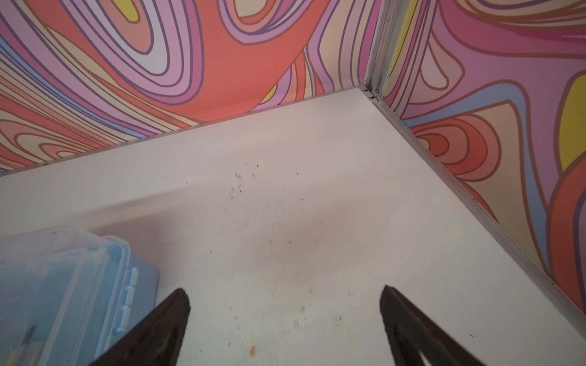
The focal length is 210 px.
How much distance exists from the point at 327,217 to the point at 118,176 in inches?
15.09

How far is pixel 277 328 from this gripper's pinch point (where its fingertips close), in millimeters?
165

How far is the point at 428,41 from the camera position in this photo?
35.5 cm

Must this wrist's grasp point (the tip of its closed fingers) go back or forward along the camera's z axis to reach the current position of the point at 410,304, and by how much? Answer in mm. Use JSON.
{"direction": "back", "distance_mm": 17}

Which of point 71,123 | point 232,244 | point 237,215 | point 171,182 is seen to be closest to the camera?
point 232,244

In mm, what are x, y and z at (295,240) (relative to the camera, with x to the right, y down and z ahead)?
(19, 75, 280)

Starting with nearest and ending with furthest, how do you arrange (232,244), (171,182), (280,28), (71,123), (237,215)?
(232,244), (237,215), (171,182), (280,28), (71,123)

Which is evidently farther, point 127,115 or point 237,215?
point 127,115

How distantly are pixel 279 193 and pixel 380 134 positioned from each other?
220 mm

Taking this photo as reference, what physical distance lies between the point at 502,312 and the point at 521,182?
16.7 cm

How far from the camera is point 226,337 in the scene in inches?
8.84

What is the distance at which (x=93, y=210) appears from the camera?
342mm

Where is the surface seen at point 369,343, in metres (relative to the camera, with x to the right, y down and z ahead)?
(0.091, 0.155, 0.210)

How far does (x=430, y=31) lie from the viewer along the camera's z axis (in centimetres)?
34.7

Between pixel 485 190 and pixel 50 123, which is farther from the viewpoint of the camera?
pixel 50 123

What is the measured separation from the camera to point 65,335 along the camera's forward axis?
0.540 feet

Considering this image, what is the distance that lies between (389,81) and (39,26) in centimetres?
64.0

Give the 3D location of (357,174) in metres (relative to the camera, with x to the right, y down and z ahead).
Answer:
(0.124, -0.012, 0.335)

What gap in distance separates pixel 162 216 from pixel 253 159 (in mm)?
171

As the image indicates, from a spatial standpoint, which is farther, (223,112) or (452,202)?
(223,112)

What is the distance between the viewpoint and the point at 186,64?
1.287 ft

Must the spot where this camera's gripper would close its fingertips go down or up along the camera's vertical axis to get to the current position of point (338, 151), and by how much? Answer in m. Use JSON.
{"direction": "up", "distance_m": 0.102}

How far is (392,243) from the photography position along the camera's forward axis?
0.267 meters

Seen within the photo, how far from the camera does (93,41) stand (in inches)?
13.29

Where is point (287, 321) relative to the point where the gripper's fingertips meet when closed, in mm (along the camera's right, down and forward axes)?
(9, 95, 133)

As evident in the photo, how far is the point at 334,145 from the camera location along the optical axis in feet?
1.238

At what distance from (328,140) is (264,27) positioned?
22.9 cm
